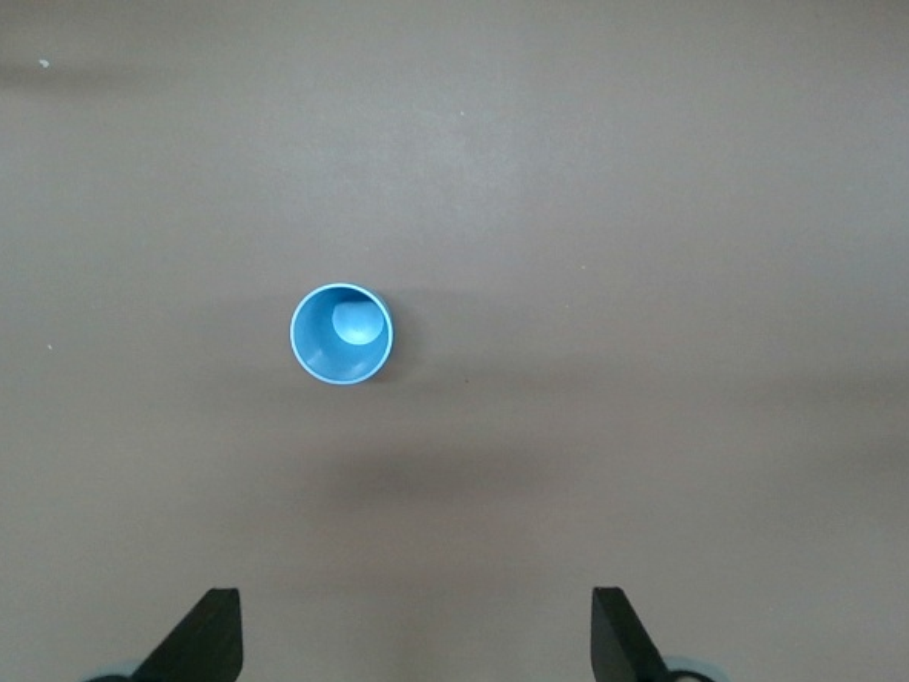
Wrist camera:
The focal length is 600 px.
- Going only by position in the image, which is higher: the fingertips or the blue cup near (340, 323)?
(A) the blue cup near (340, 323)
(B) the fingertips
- A
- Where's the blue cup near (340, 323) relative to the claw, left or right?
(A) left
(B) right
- A
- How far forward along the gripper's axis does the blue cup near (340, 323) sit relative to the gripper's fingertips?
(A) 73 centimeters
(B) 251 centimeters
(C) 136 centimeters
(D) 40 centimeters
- D
